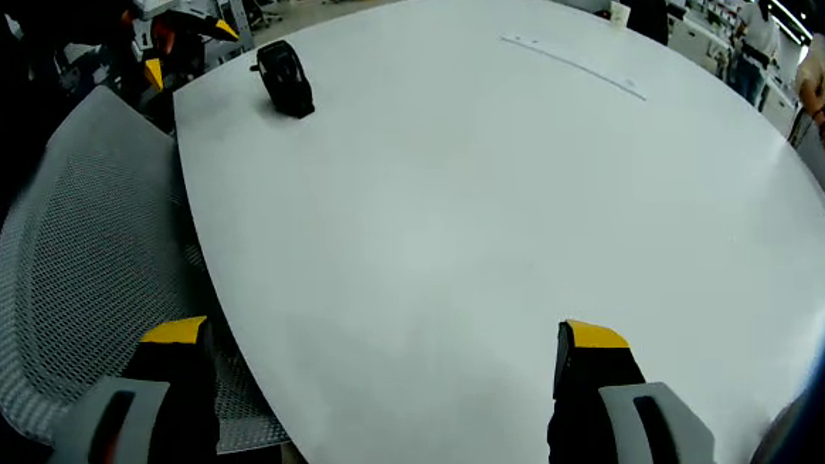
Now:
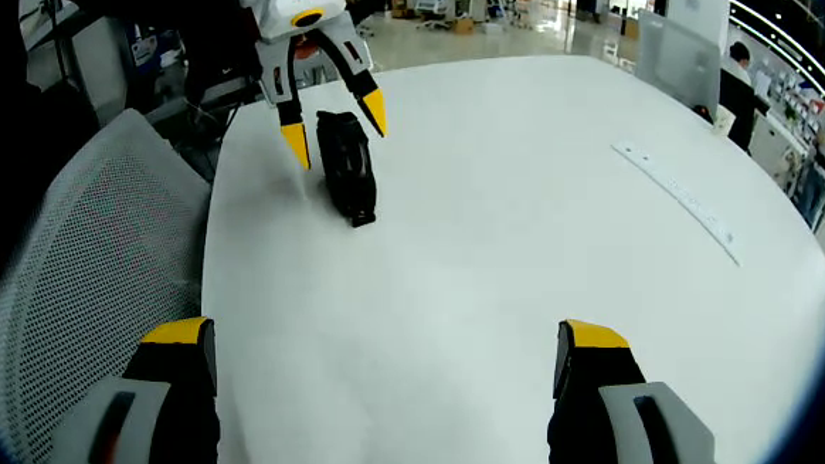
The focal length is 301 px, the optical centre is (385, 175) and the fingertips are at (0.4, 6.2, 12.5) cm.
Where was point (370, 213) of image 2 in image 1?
[310, 105]
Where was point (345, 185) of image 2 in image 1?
[286, 89]
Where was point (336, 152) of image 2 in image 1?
[275, 60]
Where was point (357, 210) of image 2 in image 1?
[300, 105]
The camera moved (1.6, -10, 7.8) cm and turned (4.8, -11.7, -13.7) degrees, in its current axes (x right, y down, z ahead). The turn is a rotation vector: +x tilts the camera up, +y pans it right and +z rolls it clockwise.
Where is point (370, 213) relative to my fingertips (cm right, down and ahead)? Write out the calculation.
Same point in image 1: (310, 105)
Lens distortion: small
With the camera's turn undone = (310, 105) rotated by (-4.8, 11.7, 13.7) degrees = (388, 124)
Parallax in y = 124 - 213 = -89 px
Pixels from centre = 124 - 175 = -51 px
Depth = (focal length · move down - pixels from centre · move ahead) / parallax = (301 · (-10) - (-51) · 7.8) / (-89) = (-3010 - (-397.8)) / (-89) = -2612.2 / (-89) = 29.4 cm
Right of the camera = (x - centre x) · depth / focal length = (370 - 385) · 29.4 / 301 = -1.5 cm
Down from the camera = (y - centre y) · depth / focal length = (213 - 175) · 29.4 / 301 = 3.7 cm
Offset = (right, down, depth) - fingertips = (-1.5, 3.7, 29.4) - (0.4, 6.2, 12.5) = (-1.9, -2.5, 16.9) cm
If I closed now, would that point be between the fingertips? no
